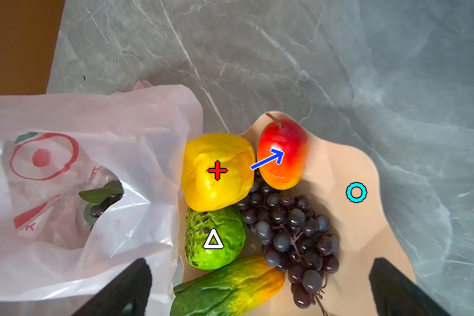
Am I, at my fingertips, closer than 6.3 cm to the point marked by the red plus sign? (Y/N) N
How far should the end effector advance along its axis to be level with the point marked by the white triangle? 9.5 cm
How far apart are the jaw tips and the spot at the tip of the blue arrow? 11.2 cm
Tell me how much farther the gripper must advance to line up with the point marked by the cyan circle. 11.0 cm
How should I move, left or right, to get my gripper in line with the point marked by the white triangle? Left
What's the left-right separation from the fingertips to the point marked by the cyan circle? Right: 9.5 cm
